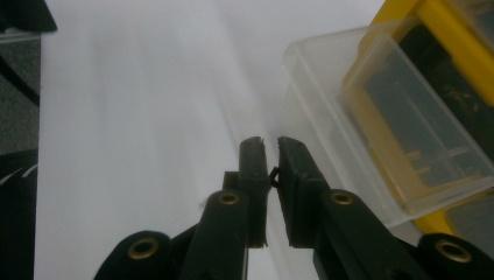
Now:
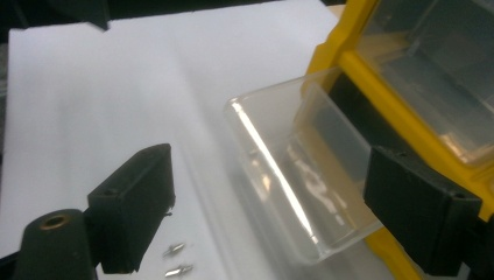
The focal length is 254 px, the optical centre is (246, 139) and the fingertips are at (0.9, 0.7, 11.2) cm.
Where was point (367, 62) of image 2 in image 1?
[459, 11]
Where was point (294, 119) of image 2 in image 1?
[344, 78]
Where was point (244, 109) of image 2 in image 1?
[303, 55]
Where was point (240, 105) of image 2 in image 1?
[301, 51]
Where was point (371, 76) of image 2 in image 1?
[461, 28]
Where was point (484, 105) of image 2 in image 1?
out of view
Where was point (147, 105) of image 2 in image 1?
[184, 52]
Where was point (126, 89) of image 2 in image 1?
[162, 33]
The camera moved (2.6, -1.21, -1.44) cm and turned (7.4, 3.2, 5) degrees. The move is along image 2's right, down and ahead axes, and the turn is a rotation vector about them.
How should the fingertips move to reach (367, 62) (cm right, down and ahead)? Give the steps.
Match in image 1: (459, 11)
Lens distortion: small
Corrected for the turn = (459, 11) rotated by (-7.4, -3.2, -5) degrees = (416, 39)
Parallax in x = 416 − 367 = 49 px
Pixels from centre = 416 − 246 = 170 px
Depth = (focal length × move right − pixels from centre × move ahead) ÷ parallax = (254 × 2.6 − 170 × (-1.44)) ÷ 49 = (660.4 − (-244.8)) ÷ 49 = 905.2 ÷ 49 = 18.5 cm
Right of the camera = (x − centre x) × depth ÷ focal length = (367 − 246) × 18.5 ÷ 254 = 8.8 cm
Down from the camera = (y − centre y) × depth ÷ focal length = (62 − 139) × 18.5 ÷ 254 = -5.6 cm
Offset = (right, down, depth) − fingertips = (8.8, -5.6, 18.5) − (0.9, 0.7, 11.2) = (7.9, -6.3, 7.3) cm
Between the fingers? no
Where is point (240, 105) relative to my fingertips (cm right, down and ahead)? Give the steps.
Match in image 1: (301, 51)
Lens distortion: small
Corrected for the turn = (301, 51) rotated by (-7.4, -3.2, -5) degrees = (279, 83)
Parallax in x = 279 − 240 = 39 px
Pixels from centre = 279 − 246 = 33 px
Depth = (focal length × move right − pixels from centre × move ahead) ÷ parallax = (254 × 2.6 − 33 × (-1.44)) ÷ 39 = (660.4 − (-47.52)) ÷ 39 = 707.92 ÷ 39 = 18.2 cm
Right of the camera = (x − centre x) × depth ÷ focal length = (240 − 246) × 18.2 ÷ 254 = -0.4 cm
Down from the camera = (y − centre y) × depth ÷ focal length = (105 − 139) × 18.2 ÷ 254 = -2.4 cm
Offset = (right, down, depth) − fingertips = (-0.4, -2.4, 18.2) − (0.9, 0.7, 11.2) = (-1.3, -3.1, 7.0) cm
Between the fingers? no
